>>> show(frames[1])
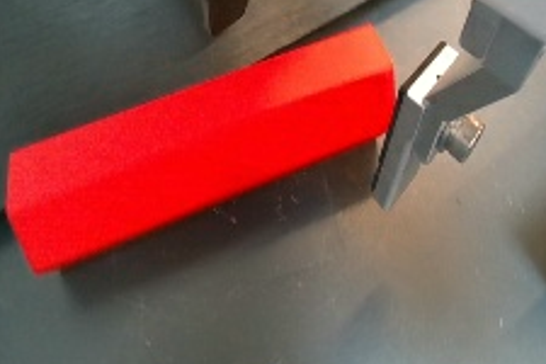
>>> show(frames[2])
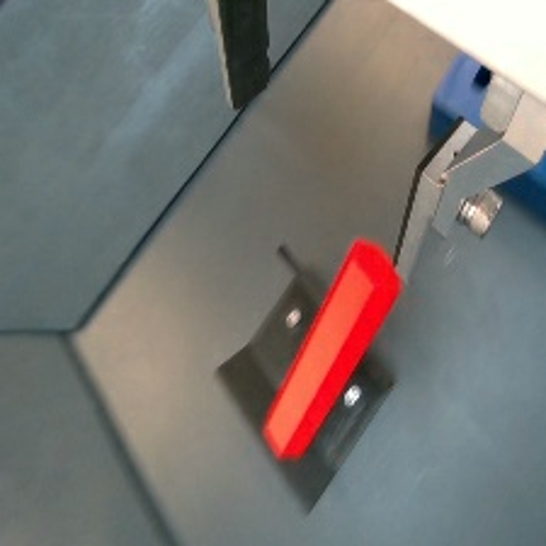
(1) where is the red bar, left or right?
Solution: Right.
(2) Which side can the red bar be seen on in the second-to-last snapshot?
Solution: Left.
